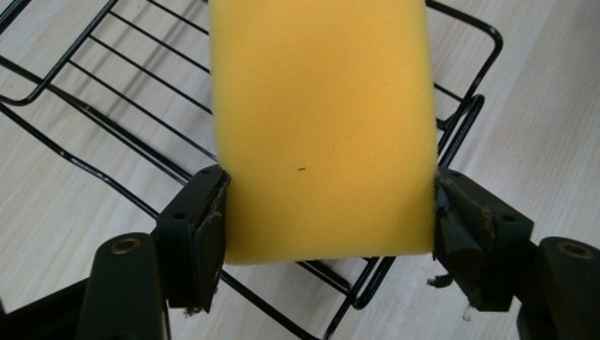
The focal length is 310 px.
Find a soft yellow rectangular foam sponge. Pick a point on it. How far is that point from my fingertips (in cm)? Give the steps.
Where the fingertips would meet: pixel (326, 190), depth ≈ 11.4 cm
Soft yellow rectangular foam sponge: pixel (321, 72), depth ≈ 9.2 cm
Ahead = object depth − fingertip depth = 9.2 − 11.4 = -2.2 cm
Right of the fingertips ≈ -0.3 cm
Down from the fingertips ≈ -3.7 cm
Total distance = √(ahead² + right² + down²) = √((-2.2)² + (-0.3)² + (-3.7)²) = 4.3 cm
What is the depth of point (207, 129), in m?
0.188
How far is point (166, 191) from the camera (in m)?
0.181
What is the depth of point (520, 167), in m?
0.171
